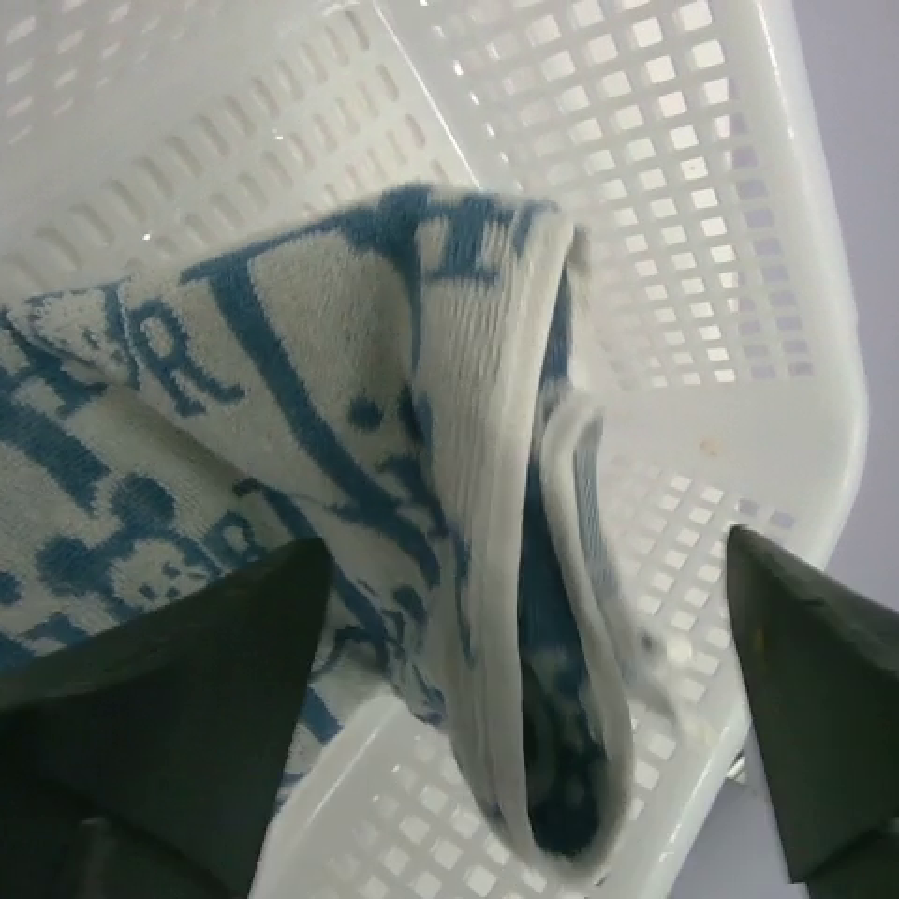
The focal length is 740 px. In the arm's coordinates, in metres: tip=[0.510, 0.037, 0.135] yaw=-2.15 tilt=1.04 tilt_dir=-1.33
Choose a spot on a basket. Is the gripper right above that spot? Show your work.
Basket: at (128, 135)
Going straight down, the gripper lands at: (314, 493)
Offset right in the image ~ -0.028 m
Offset up in the image ~ 0.090 m
Image right, in the arm's axes = (cos(yaw), sin(yaw)) = (cos(-2.15), sin(-2.15)) = (-0.547, -0.837)
Image up, in the arm's axes = (-sin(yaw), cos(yaw)) = (0.837, -0.547)
Move = offset right * image right + offset up * image up = -0.028 * (-0.547, -0.837) + 0.090 * (0.837, -0.547) = (0.091, -0.026) m
Target = tip + move = (0.510, 0.037) + (0.091, -0.026) = (0.601, 0.011) m
Distance to move = sqrt(0.091**2 + (-0.026)**2) = 0.095 m
Lined up (within 0.02 m)? 0.095 >= 0.02, so no
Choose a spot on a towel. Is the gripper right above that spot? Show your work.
Towel: at (362, 383)
Going straight down, the gripper lands at: (314, 493)
Offset right in the image ~ -0.027 m, ignoring height (the point only appears right of the landing spot because of the viewpoint)
Offset up in the image ~ 0.035 m
Image right, in the arm's axes = (cos(yaw), sin(yaw)) = (cos(-2.15), sin(-2.15)) = (-0.547, -0.837)
Image up, in the arm's axes = (-sin(yaw), cos(yaw)) = (0.837, -0.547)
Move = offset right * image right + offset up * image up = -0.027 * (-0.547, -0.837) + 0.035 * (0.837, -0.547) = (0.044, 0.003) m
Target = tip + move = (0.510, 0.037) + (0.044, 0.003) = (0.554, 0.040) m
Distance to move = sqrt(0.044**2 + 0.003**2) = 0.044 m
Lined up (within 0.02 m)? 0.044 >= 0.02, so no
